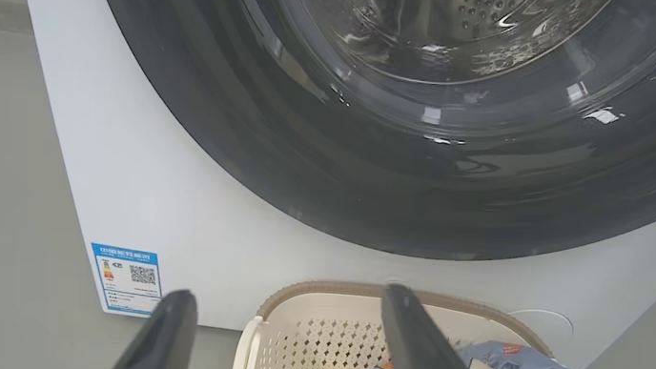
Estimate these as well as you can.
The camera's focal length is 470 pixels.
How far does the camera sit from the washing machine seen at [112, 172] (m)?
0.400 m
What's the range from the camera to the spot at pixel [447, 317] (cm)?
48.5 cm
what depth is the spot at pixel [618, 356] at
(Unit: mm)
636 mm
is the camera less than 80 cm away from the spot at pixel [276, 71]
yes
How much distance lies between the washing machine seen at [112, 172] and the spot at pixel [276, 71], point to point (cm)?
17.3 cm
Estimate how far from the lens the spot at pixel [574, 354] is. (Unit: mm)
553 mm
